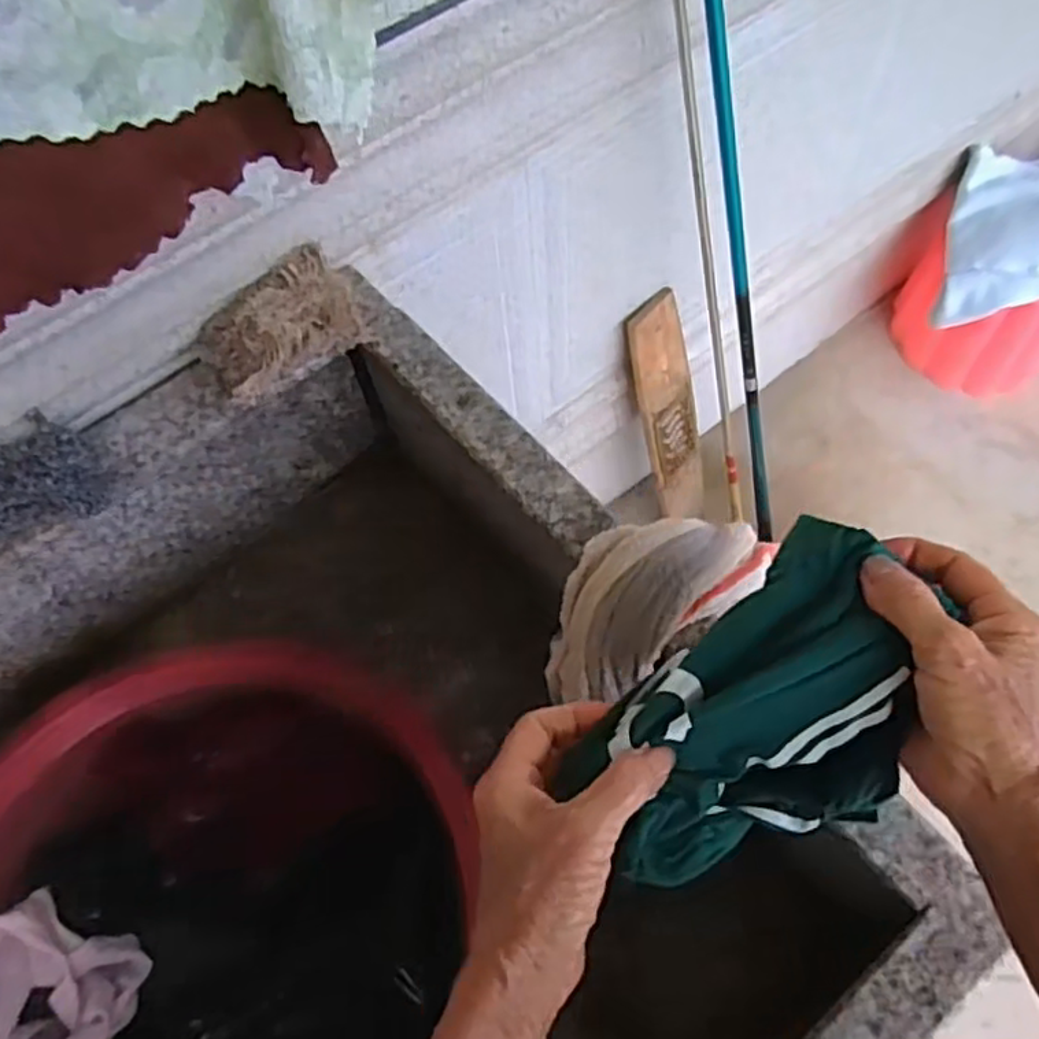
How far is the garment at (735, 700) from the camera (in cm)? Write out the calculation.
Edges: (882, 620), (624, 878)
Real size ≈ 16.5 cm
Size in the image = sqrt((882 - 624)^2 + (878 - 620)^2) = 365 px
Focal length ≈ 850 px
Depth = focal length * real size / size in the image = 850 * 16.5 / 365 = 38.4 cm
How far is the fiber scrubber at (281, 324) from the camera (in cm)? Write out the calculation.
Edges: (214, 375), (348, 283)
Real size ≈ 11.3 cm
Size in the image = sqrt((348 - 214)^2 + (375 - 283)^2) = 163 px
Depth = focal length * real size / size in the image = 850 * 11.3 / 163 = 58.9 cm
